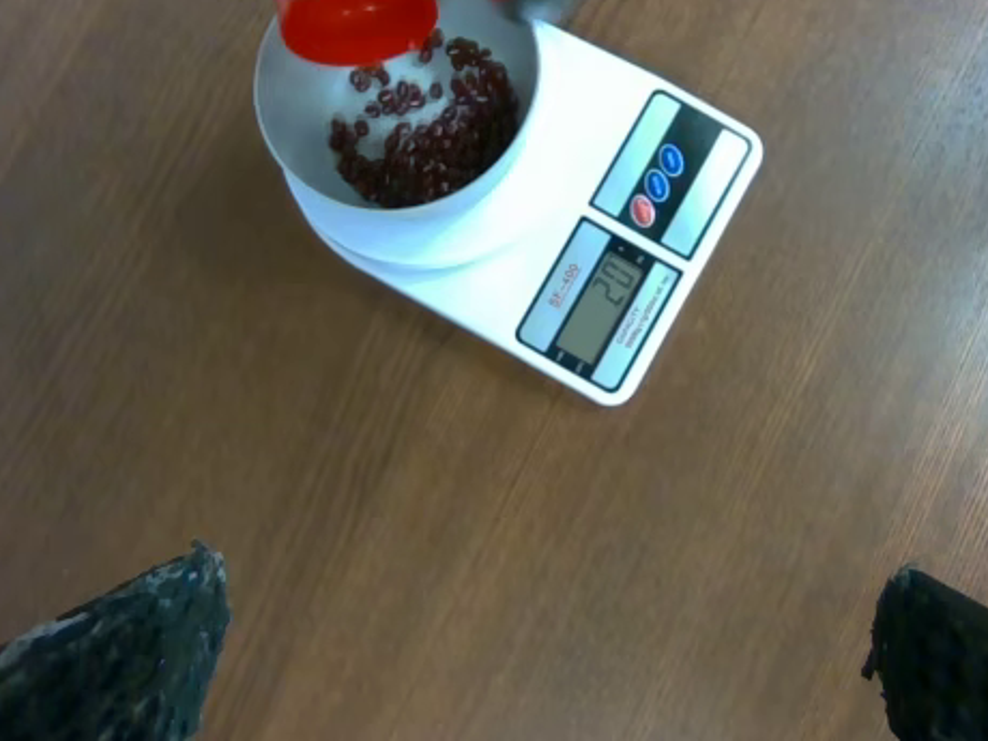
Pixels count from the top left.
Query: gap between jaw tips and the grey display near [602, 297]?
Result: 247mm away.
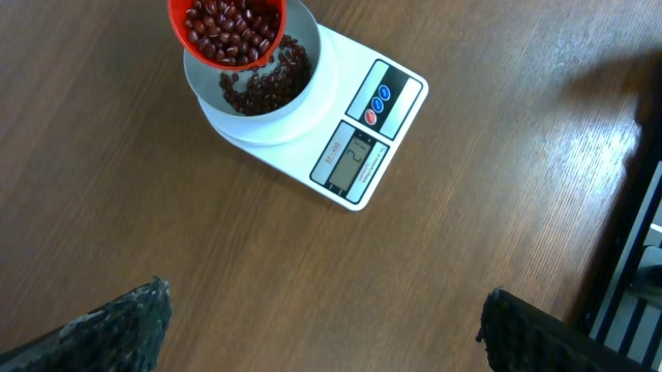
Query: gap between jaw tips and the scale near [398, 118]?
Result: 273mm away.
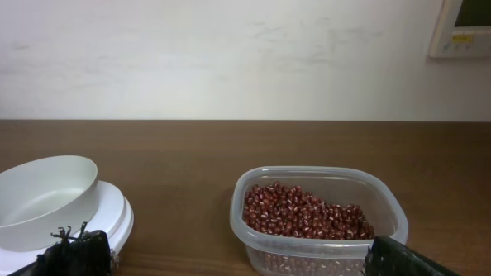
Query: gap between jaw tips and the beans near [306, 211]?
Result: 199mm away.
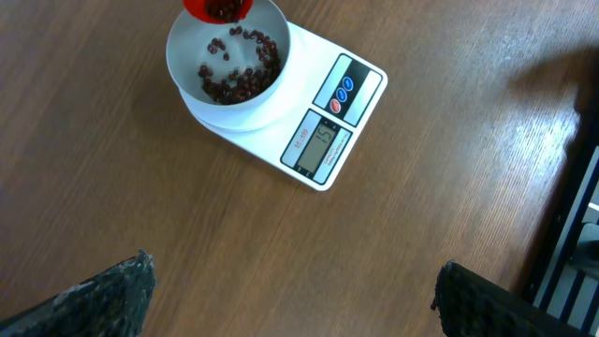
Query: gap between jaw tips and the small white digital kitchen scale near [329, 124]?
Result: 257mm away.
